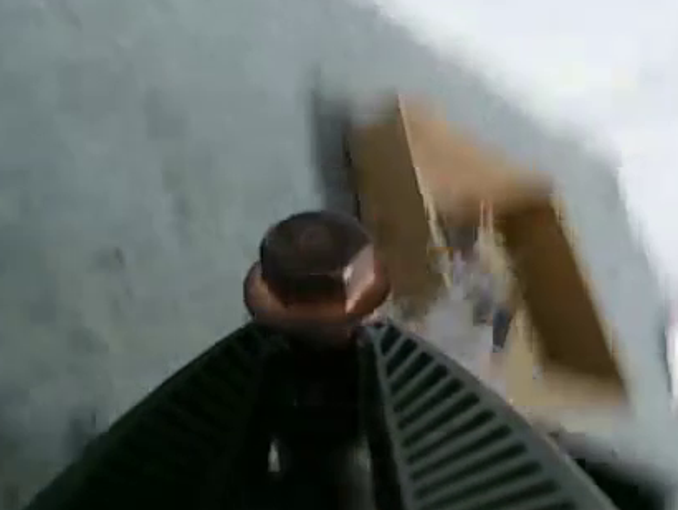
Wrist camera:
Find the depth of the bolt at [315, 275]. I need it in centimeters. Approx. 11.5 centimeters
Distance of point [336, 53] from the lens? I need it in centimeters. Approx. 42.5 centimeters
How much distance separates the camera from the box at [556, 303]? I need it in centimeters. Approx. 45.6 centimeters
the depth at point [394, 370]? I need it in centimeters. Approx. 11.5 centimeters
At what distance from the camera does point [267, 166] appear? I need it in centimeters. Approx. 32.4 centimeters
